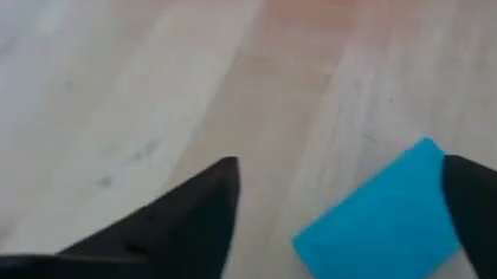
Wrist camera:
The axial distance from the jaws to the blue block @ (382, 229) is 0.6 inches.
To center the blue block @ (382, 229) on the tool axis, the gripper moves 0.7 inches right and 1.3 inches down.
